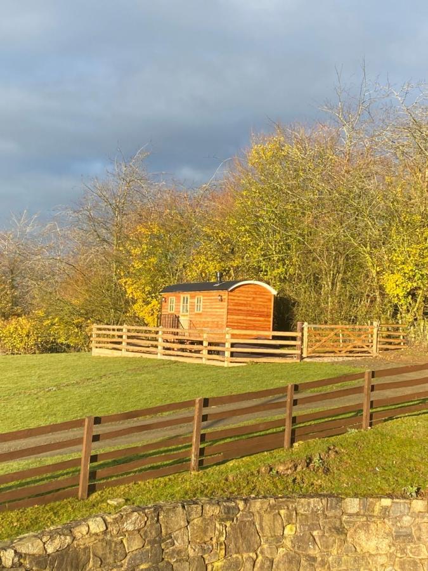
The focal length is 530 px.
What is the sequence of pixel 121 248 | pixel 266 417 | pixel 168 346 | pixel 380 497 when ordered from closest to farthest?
pixel 380 497
pixel 266 417
pixel 168 346
pixel 121 248

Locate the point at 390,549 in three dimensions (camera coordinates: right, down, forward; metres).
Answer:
(2.42, 3.61, 7.29)

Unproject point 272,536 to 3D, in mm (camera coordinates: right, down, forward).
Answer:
(764, 3285, 6977)

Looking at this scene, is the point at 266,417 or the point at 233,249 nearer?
the point at 266,417

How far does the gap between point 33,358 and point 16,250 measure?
606 inches

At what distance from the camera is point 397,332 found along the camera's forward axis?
22078mm

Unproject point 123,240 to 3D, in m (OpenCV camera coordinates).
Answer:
(-5.77, -2.84, 33.88)

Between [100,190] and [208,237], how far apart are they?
840 centimetres

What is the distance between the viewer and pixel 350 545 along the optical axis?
7234 mm

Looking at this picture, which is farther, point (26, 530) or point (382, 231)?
point (382, 231)

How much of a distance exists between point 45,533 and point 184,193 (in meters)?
31.5

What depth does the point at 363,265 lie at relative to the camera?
25.6 m

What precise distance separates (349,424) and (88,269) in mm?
26537

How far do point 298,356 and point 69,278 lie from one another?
62.7 ft

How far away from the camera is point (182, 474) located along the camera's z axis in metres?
7.54

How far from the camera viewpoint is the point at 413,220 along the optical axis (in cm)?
2191

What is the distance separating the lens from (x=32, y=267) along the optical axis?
36625 millimetres

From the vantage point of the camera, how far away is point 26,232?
131 feet

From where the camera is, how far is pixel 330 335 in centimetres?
2020

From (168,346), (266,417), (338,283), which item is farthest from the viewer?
(338,283)

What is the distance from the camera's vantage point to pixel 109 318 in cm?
3259

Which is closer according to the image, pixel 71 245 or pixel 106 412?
pixel 106 412

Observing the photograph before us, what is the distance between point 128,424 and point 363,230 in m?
16.7
